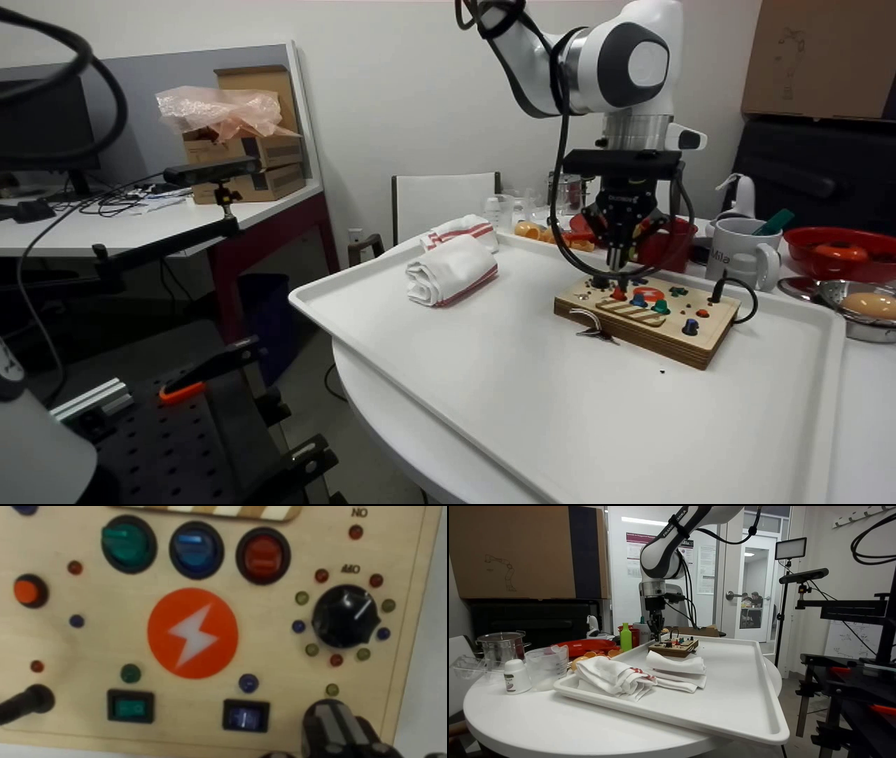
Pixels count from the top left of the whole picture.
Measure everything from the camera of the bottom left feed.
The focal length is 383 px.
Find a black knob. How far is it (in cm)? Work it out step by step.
Pixel: (346, 616)
Opposite edges: (312, 625), (376, 608)
Size in the image = √((376 - 312)² + (625 - 608)²) = 66 px
Physical size ≈ 2.6 cm
Depth = focal length · physical size / size in the image = 383 · 2.6 / 66 = 15.1 cm
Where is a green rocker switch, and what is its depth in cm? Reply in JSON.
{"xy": [130, 708], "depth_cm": 17.4}
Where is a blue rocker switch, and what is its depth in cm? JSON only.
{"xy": [246, 716], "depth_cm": 17.4}
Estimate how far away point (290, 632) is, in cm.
16.4
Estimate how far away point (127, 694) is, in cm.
17.3
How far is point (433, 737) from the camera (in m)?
0.206
